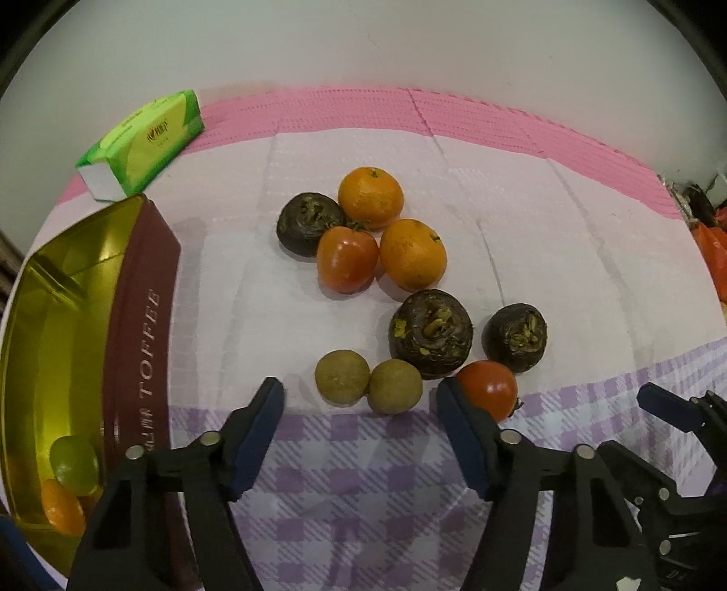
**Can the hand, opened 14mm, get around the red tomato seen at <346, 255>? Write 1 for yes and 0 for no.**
0

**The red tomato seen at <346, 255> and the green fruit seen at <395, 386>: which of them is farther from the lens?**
red tomato

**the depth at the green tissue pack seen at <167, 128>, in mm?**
190

